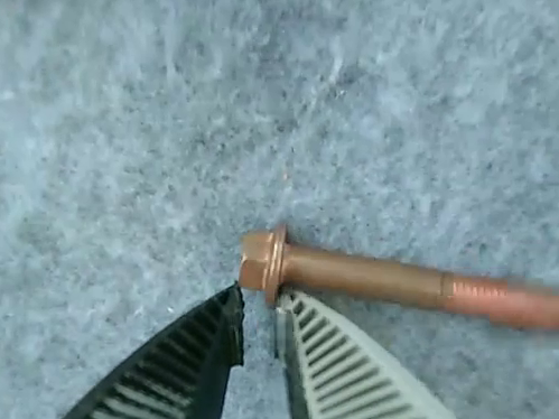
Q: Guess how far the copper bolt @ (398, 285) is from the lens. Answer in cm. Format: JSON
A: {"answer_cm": 11.7}
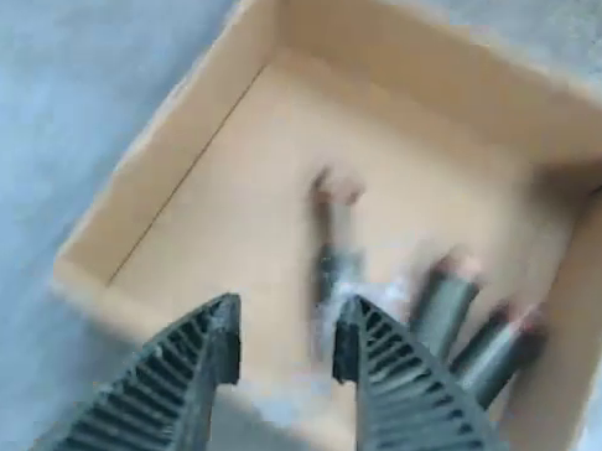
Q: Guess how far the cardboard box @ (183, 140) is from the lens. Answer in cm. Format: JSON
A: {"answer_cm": 19.5}
